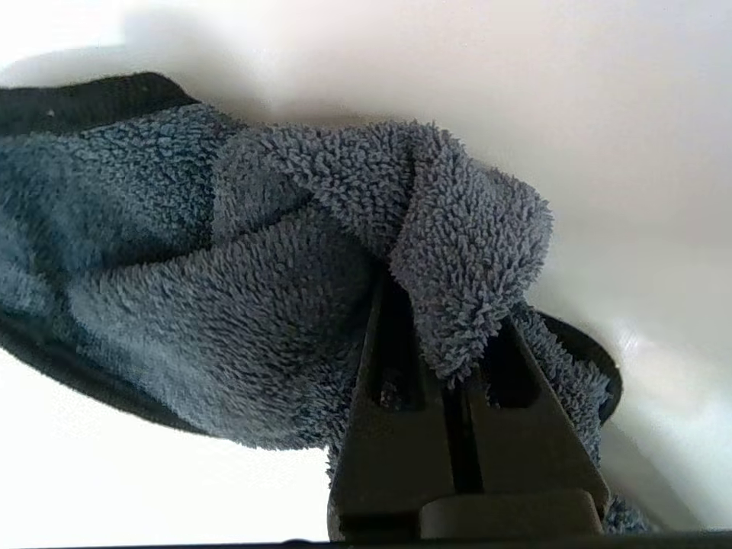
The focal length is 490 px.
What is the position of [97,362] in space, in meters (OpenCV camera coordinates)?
(-0.079, 0.026, 0.150)

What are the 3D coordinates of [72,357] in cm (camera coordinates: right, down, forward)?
(-8.6, 2.4, 14.8)

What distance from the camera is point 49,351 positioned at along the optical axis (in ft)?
0.48

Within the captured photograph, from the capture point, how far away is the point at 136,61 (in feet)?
0.44

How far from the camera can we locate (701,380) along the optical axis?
153 mm

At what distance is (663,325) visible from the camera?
0.498 ft

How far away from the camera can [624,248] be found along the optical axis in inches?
5.60

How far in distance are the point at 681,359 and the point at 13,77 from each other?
0.696 ft

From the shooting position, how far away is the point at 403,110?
0.13 metres

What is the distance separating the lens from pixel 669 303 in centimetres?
14.8

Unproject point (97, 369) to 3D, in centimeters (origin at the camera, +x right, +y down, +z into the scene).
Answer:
(-7.9, 2.8, 14.9)

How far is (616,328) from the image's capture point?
0.518 ft

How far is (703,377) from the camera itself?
152 mm
